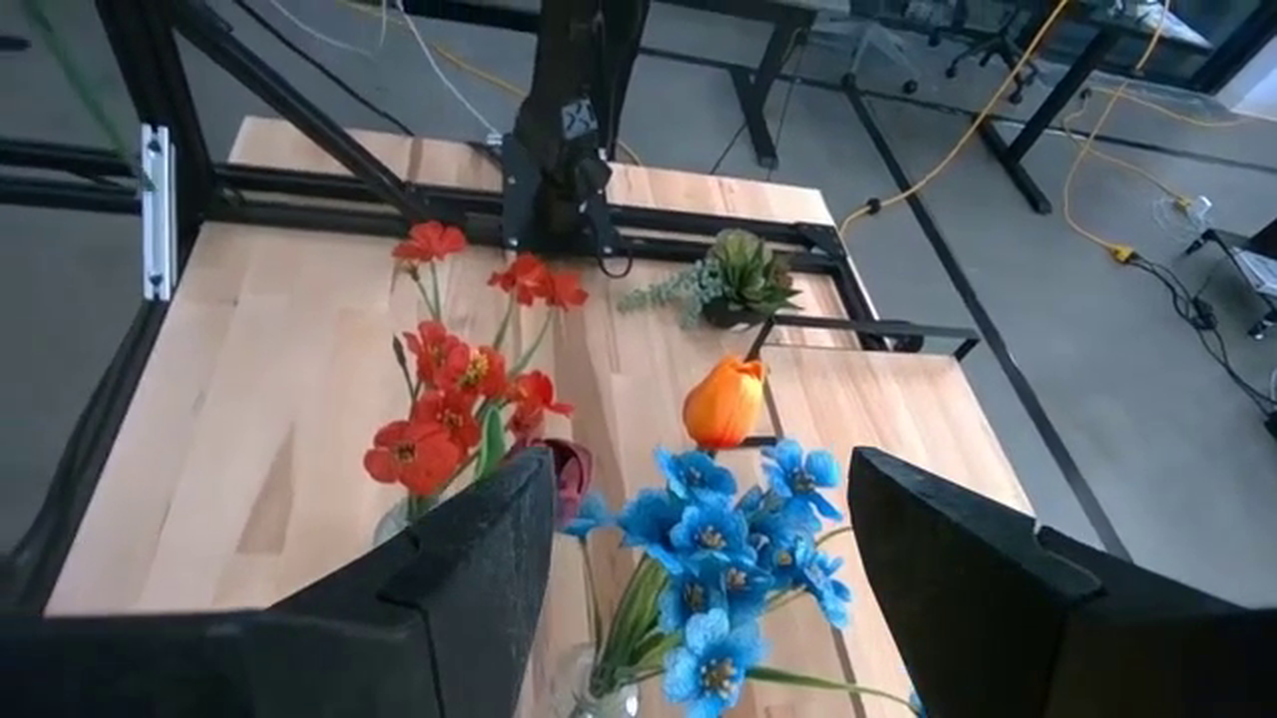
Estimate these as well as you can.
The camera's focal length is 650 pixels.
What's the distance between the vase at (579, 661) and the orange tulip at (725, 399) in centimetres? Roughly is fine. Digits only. 19
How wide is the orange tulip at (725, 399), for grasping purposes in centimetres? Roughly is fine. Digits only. 3
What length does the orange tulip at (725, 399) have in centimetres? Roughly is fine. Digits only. 5
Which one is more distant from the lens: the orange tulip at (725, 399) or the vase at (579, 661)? vase
